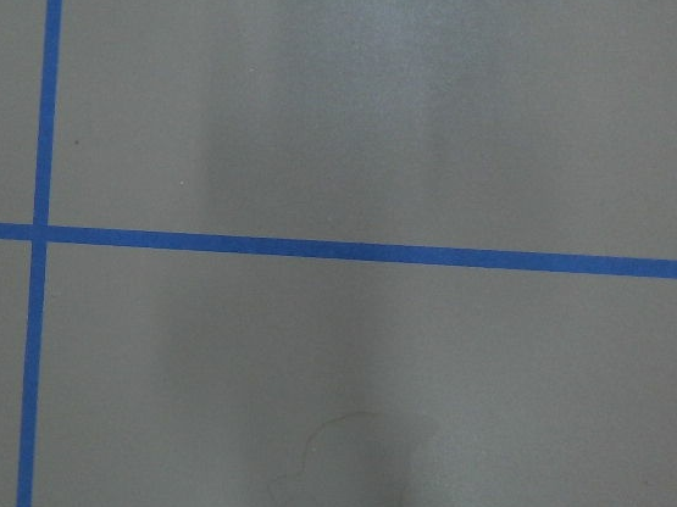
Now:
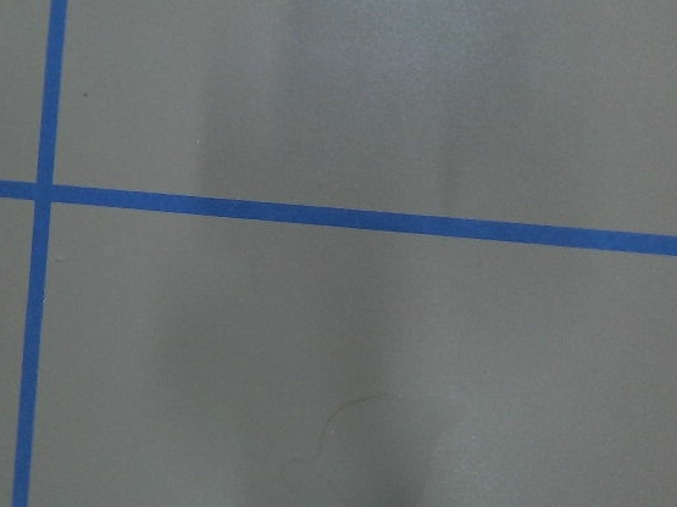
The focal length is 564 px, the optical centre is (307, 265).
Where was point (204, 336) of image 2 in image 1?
[193, 364]
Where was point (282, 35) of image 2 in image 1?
[257, 84]
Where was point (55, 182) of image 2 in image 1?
[51, 223]
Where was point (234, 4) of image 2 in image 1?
[213, 56]
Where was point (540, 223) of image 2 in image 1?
[499, 250]
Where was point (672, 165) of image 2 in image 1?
[616, 193]
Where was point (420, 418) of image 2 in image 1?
[396, 434]
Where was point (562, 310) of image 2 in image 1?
[523, 329]
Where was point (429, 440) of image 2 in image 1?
[405, 454]
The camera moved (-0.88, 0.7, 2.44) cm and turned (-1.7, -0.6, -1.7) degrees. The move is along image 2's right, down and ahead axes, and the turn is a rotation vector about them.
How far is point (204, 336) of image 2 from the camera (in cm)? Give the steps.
Match in image 1: (193, 364)
Lens distortion: small
Without the rotation = (193, 364) rotated by (1.7, 0.6, 1.7) degrees = (197, 343)
Shift in x = 197 - 204 = -7 px, too small to triangulate
Estimated depth ~ 31.3 cm
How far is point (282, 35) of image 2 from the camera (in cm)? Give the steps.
Match in image 1: (257, 84)
Lens distortion: small
Without the rotation = (257, 84) rotated by (1.7, 0.6, 1.7) degrees = (268, 64)
Shift in y = 64 - 35 = 29 px
Pixels from centre = 64 - 265 = -201 px
Depth = (focal length * move down - pixels from centre * move ahead) / shift = (564 * 0.7 - (-201) * 2.44) / 29 = (394.8 - (-490.44)) / 29 = 885.24 / 29 = 30.5 cm
